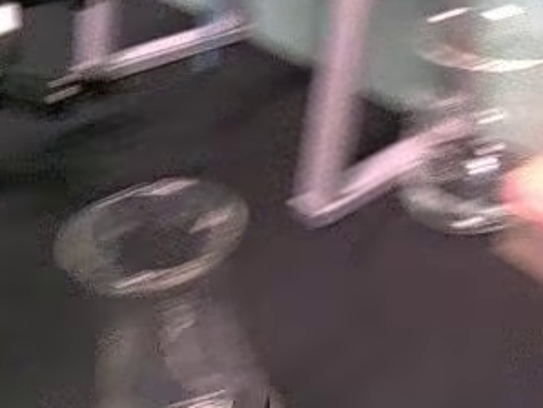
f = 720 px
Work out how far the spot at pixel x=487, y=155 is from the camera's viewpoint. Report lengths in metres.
That's 0.408 metres.
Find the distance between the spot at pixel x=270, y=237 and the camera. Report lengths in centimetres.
Depth: 44.6 centimetres.
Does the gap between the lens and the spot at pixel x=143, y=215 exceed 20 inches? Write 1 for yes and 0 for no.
0
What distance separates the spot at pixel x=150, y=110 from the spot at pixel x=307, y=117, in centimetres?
Somewhere around 12.5 centimetres.
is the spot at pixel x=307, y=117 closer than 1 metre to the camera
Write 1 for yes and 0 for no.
1
